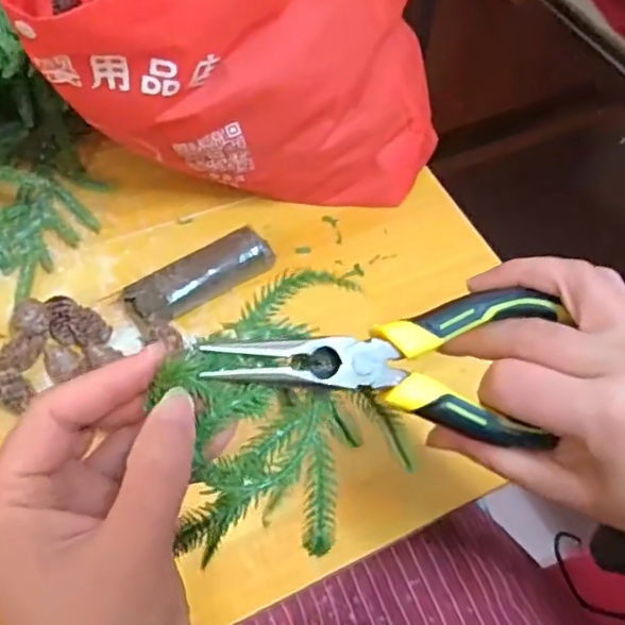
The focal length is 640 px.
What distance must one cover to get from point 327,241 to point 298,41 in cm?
15.6

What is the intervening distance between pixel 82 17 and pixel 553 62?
563 mm

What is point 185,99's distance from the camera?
0.413 m

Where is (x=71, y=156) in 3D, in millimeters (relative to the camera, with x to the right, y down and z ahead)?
(-206, -133, 549)

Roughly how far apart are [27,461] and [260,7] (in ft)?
1.097

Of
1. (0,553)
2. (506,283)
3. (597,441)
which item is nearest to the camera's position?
(0,553)

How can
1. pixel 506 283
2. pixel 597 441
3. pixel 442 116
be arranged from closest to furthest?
1. pixel 597 441
2. pixel 506 283
3. pixel 442 116

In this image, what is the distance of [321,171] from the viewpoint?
0.520 meters

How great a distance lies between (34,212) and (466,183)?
63.1 centimetres

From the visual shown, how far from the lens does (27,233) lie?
19.75 inches

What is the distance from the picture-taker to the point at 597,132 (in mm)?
700

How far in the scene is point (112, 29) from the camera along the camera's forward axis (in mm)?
354

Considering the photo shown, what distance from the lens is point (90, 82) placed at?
1.273 ft

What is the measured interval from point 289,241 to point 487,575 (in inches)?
11.48

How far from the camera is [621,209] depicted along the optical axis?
0.719 m

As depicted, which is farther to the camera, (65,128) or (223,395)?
(65,128)

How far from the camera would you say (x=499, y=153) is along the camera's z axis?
0.870 m

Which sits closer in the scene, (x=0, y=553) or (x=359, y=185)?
(x=0, y=553)

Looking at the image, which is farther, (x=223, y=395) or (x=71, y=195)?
(x=71, y=195)

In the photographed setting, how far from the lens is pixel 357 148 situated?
0.520 m

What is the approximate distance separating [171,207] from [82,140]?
0.099 metres

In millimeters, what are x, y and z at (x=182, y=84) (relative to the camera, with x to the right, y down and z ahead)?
(-80, -140, 395)

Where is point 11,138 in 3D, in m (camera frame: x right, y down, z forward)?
(-0.249, -0.144, 0.530)
